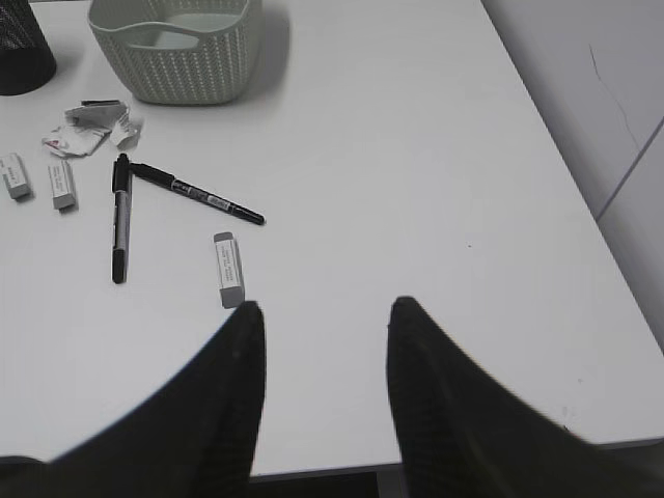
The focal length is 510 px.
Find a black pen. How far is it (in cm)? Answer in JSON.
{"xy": [143, 171], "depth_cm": 46.4}
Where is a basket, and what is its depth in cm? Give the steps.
Location: (183, 52)
Endpoints: (104, 52), (257, 52)
Size in pixels = 257 − 104 = 153 px
True size ≈ 14.4 cm
Depth = focal length × true size / size in pixels = 510 × 14.4 / 153 = 48.0 cm
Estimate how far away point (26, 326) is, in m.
0.376
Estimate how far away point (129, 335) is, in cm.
37.2
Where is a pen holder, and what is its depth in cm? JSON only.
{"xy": [26, 57], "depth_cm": 52.9}
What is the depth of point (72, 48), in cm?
59.3
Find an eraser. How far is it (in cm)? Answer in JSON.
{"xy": [12, 170], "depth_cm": 45.8}
